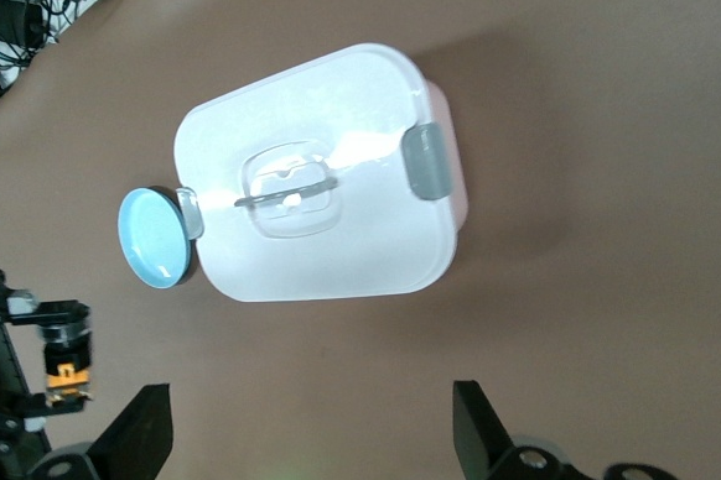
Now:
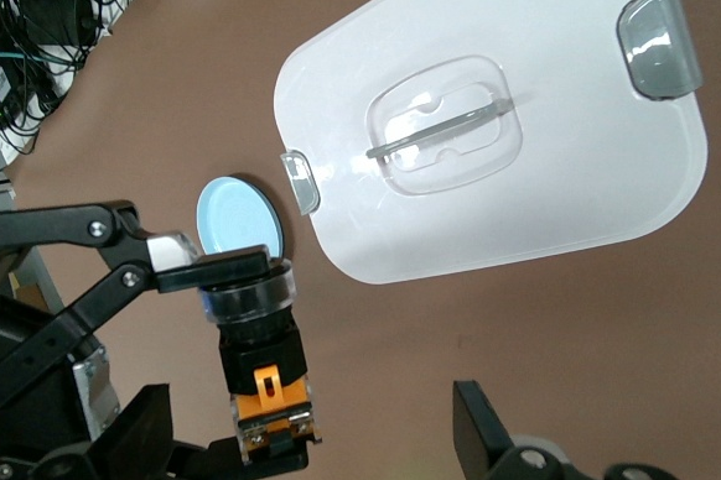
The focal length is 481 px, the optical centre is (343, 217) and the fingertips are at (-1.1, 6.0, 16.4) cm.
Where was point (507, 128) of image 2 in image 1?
[333, 199]
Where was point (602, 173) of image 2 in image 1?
[390, 243]
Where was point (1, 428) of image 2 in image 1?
out of view
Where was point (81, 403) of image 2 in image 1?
out of view
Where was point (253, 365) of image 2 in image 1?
[58, 362]
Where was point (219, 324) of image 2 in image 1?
[45, 341]
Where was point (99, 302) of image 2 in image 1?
out of view
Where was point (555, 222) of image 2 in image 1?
[361, 272]
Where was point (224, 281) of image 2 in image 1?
[49, 323]
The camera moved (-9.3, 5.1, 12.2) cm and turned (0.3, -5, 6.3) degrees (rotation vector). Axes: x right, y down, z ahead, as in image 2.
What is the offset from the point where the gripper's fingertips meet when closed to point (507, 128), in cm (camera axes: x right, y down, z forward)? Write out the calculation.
Match in image 1: (333, 199)
Lens distortion: small
Without the rotation = (333, 199) rotated by (-0.3, 5, -6.3) degrees = (373, 200)
Disparity in x = 373 − 507 = -134 px
Pixels from centre = 373 − 343 = 30 px
Depth = (focal length × move right − pixels from centre × move ahead) / disparity = (481 × (-9.3) − 30 × 12.2) / (-134) = (-4473.3 − 366) / (-134) = -4839.3 / (-134) = 36.1 cm
Right of the camera = (x − centre x) × depth / focal length = (507 − 343) × 36.1 / 481 = 12.3 cm
Down from the camera = (y − centre y) × depth / focal length = (128 − 217) × 36.1 / 481 = -6.7 cm
Offset = (right, down, depth) − fingertips = (12.3, -6.7, 36.1) − (-1.1, 6.0, 16.4) = (13.4, -12.7, 19.7) cm
Between the fingers? no
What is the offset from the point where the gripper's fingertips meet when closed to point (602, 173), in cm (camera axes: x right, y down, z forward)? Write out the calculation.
Match in image 1: (390, 243)
Lens distortion: small
Without the rotation = (390, 243) rotated by (-0.3, 5, -6.3) degrees = (436, 238)
Disparity in x = 436 − 602 = -166 px
Pixels from centre = 436 − 343 = 93 px
Depth = (focal length × move right − pixels from centre × move ahead) / disparity = (481 × (-9.3) − 93 × 12.2) / (-166) = (-4473.3 − 1134.6) / (-166) = -5607.9 / (-166) = 33.8 cm
Right of the camera ≈ 18.4 cm
Down from the camera ≈ -3.1 cm
Offset = (right, down, depth) − fingertips = (18.4, -3.1, 33.8) − (-1.1, 6.0, 16.4) = (19.5, -9.1, 17.4) cm
Between the fingers? no
